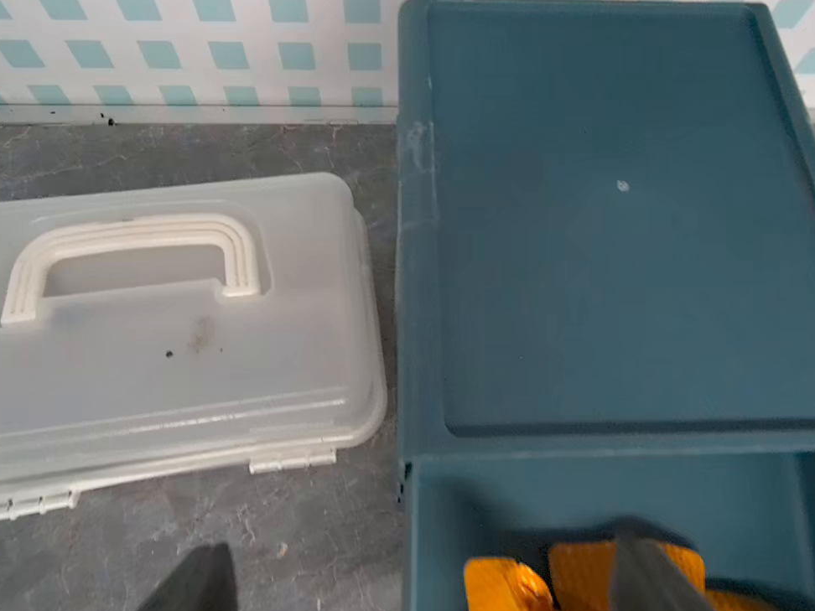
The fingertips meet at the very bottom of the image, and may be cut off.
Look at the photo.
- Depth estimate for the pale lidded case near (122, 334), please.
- Depth: 29.6 centimetres.
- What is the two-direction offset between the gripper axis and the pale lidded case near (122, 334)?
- You'd move 15.2 centimetres left and 7.6 centimetres down.
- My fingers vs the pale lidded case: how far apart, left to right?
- I'd say 15.2 centimetres left.
